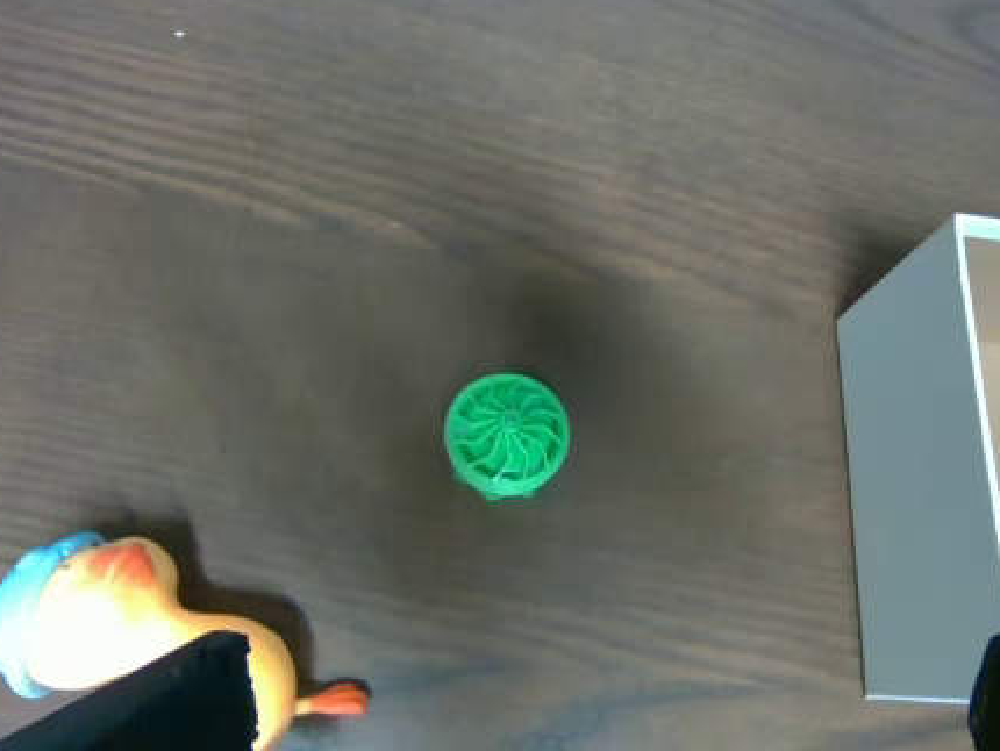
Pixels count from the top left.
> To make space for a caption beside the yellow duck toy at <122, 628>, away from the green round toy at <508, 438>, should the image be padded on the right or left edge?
left
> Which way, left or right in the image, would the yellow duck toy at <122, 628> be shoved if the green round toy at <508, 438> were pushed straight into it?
left
